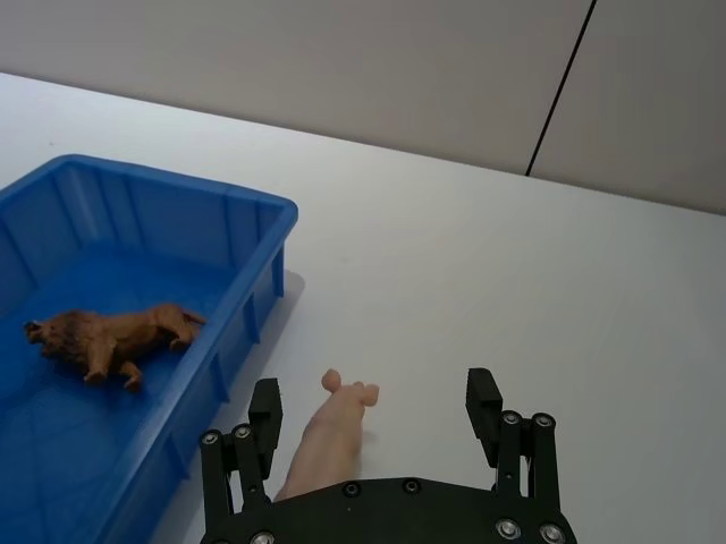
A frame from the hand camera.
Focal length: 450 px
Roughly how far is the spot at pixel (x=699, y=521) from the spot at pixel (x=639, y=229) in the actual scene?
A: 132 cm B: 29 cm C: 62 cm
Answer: B
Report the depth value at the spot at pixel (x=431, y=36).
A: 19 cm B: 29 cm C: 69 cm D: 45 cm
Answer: D
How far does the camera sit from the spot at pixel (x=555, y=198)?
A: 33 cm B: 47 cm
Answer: B
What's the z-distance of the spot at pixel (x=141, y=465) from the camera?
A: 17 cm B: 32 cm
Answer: A
